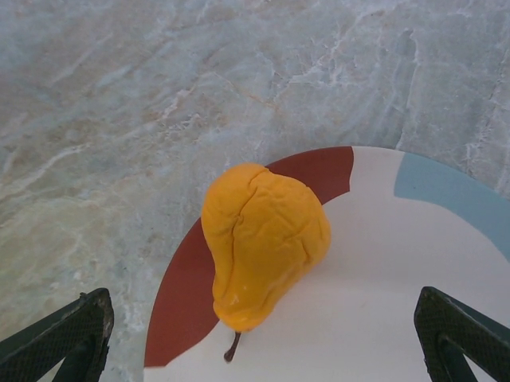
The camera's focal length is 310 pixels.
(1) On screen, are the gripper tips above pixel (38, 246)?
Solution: no
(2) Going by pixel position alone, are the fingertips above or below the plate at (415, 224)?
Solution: below
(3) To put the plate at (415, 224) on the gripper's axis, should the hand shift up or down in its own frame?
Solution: down
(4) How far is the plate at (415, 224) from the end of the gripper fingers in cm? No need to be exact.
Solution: 14cm
